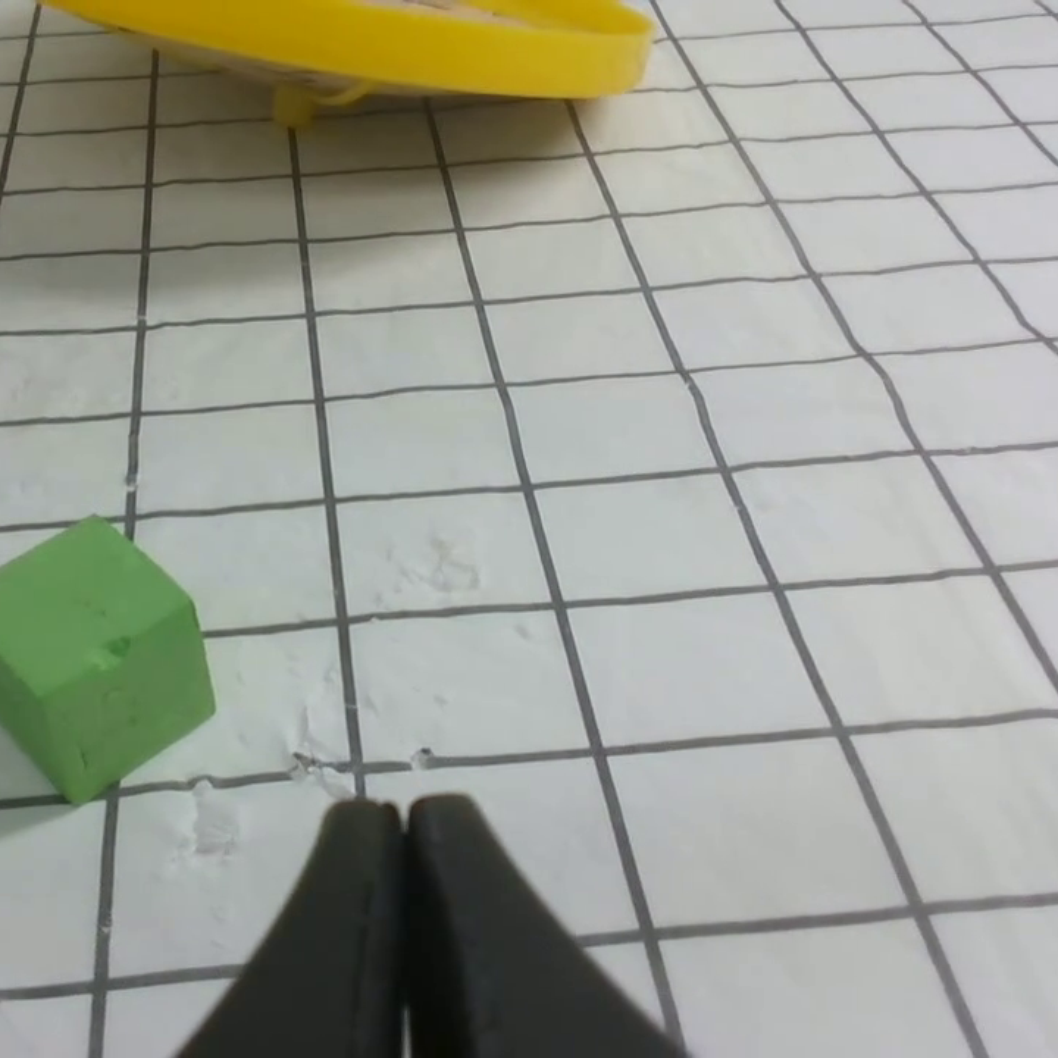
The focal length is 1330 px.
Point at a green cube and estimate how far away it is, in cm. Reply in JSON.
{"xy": [77, 622], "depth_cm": 24.9}
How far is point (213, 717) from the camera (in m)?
0.28
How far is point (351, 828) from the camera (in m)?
0.11
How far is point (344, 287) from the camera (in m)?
0.40
